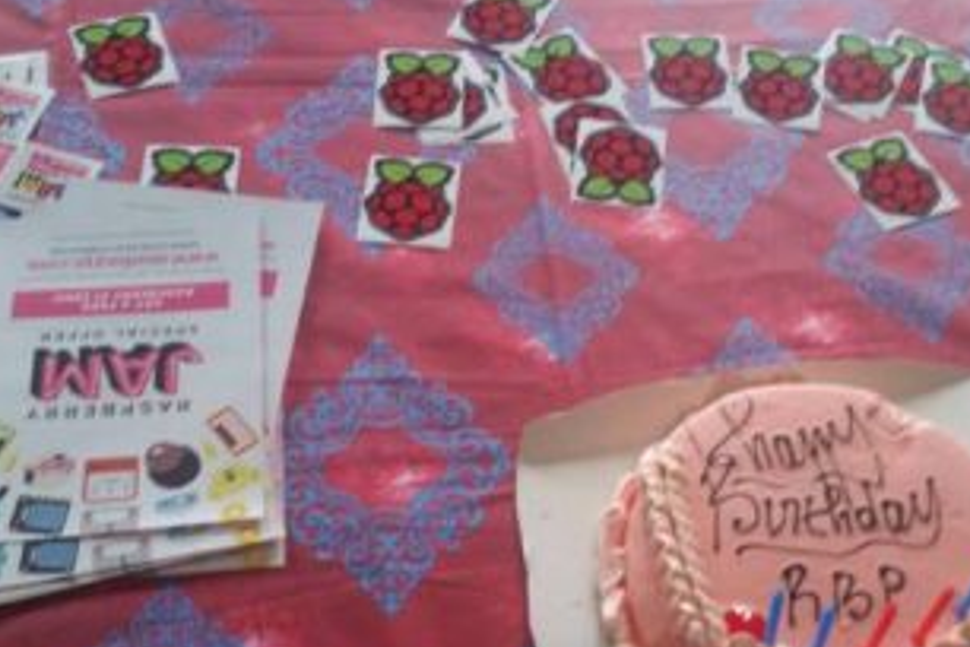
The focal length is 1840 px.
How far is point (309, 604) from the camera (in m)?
0.839
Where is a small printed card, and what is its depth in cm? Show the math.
Location: (895, 182)
Edge pixels: (835, 150), (952, 210)
Size in pixels = √((952 − 835)² + (210 − 150)²) = 131 px
Physical size ≈ 7.2 cm
Distance = focal length × physical size / size in pixels = 1840 × 7.2 / 131 = 101.1 cm
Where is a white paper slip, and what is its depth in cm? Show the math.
Location: (112, 379)
Edge pixels: (23, 540), (210, 210)
Size in pixels = √((210 − 23)² + (540 − 210)²) = 379 px
Physical size ≈ 18.5 cm
Distance = focal length × physical size / size in pixels = 1840 × 18.5 / 379 = 89.8 cm
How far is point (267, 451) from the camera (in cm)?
88.0
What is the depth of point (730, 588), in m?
0.775
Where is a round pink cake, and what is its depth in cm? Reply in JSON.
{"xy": [822, 556], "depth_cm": 77.9}
